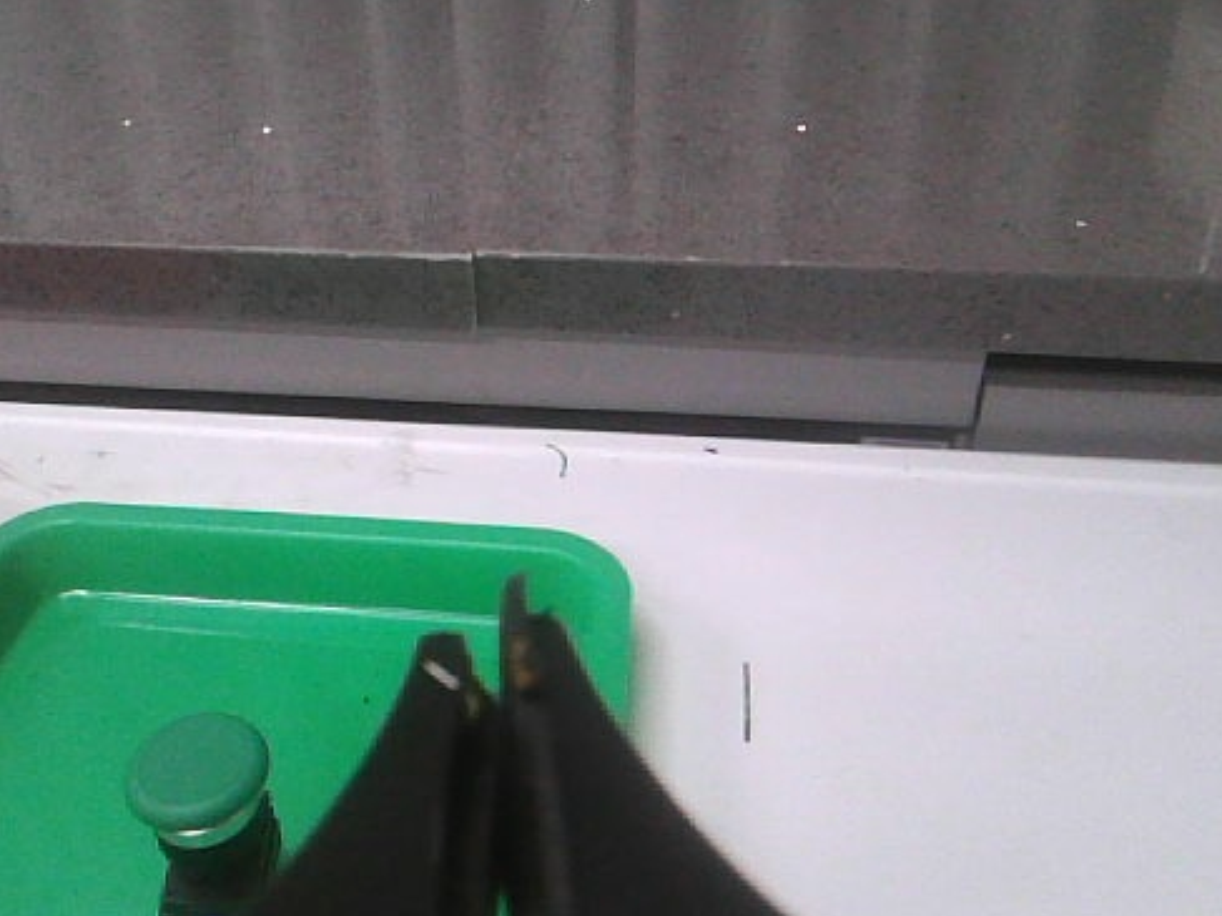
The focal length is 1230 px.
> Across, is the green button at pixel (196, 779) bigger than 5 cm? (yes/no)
no
